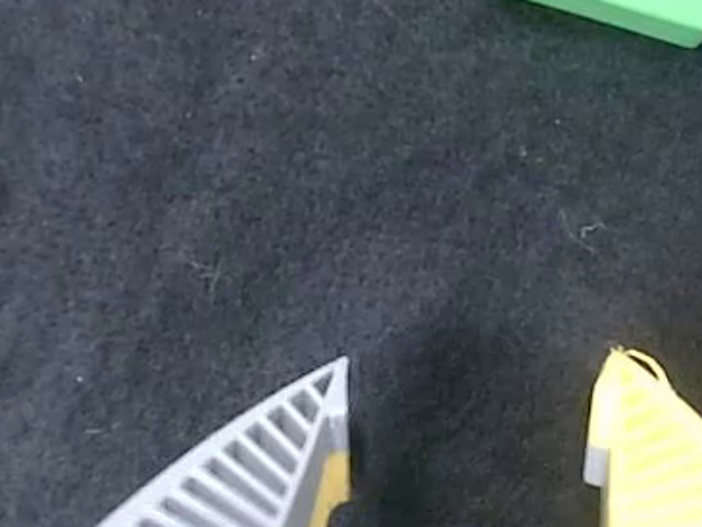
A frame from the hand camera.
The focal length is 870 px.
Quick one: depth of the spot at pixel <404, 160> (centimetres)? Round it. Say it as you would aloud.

fifteen centimetres

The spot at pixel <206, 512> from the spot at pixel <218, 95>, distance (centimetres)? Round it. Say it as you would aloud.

eight centimetres

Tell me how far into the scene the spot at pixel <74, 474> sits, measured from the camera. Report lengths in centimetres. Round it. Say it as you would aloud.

fifteen centimetres

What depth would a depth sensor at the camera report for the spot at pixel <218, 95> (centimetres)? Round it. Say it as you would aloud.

sixteen centimetres

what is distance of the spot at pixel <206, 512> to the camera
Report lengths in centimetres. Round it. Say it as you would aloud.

ten centimetres

